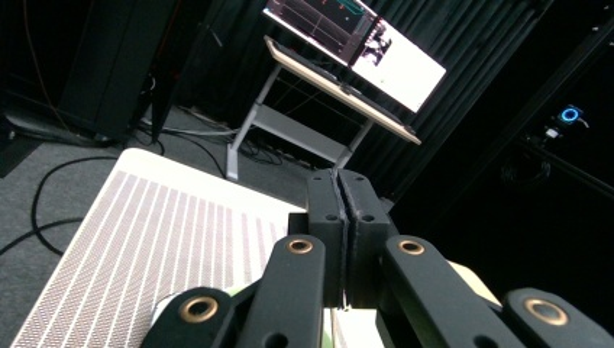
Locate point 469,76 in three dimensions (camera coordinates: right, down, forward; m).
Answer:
(1.296, -0.781, 2.488)

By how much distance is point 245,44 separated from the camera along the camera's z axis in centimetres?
209.9

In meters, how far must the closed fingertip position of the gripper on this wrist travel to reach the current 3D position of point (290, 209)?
0.43

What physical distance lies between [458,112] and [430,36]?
68.2cm

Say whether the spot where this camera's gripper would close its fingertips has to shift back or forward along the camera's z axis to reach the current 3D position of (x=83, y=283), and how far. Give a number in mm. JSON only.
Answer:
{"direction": "forward", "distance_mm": 142}

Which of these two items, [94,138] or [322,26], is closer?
[94,138]

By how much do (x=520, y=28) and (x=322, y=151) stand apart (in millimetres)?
1804

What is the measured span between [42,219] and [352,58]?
1713 mm

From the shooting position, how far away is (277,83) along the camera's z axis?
2168 mm

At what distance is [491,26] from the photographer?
2349 millimetres

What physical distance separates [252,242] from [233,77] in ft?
6.54

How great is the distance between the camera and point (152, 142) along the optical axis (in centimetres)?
157.7

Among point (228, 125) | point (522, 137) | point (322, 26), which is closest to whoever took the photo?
point (522, 137)

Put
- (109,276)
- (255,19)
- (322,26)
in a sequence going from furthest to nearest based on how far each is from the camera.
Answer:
1. (255,19)
2. (322,26)
3. (109,276)

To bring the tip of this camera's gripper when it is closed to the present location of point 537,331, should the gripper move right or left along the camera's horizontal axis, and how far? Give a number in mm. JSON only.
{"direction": "right", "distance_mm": 27}

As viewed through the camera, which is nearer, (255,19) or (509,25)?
(255,19)

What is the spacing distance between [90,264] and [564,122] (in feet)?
6.15

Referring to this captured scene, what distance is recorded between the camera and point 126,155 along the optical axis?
0.42m

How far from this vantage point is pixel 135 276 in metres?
0.28

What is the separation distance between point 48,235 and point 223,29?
5.172 feet

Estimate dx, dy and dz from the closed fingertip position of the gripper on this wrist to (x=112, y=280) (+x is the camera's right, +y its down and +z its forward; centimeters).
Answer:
(-17.8, 8.4, 15.6)

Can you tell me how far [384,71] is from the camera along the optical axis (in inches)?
79.81

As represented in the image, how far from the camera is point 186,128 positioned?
2.06 metres

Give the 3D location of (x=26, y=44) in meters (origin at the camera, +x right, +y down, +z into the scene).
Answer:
(-1.033, -0.479, 1.153)

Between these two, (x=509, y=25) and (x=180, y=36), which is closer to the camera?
(x=180, y=36)

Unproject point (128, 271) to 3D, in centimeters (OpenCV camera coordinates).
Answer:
(-16.3, 8.9, 28.4)

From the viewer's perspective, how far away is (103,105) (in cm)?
136.0
